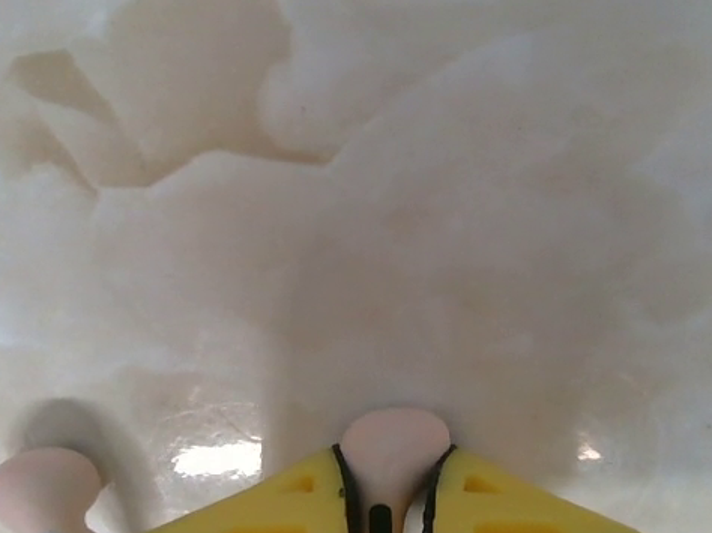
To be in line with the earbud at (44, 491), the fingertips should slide 53 millimetres to the left.
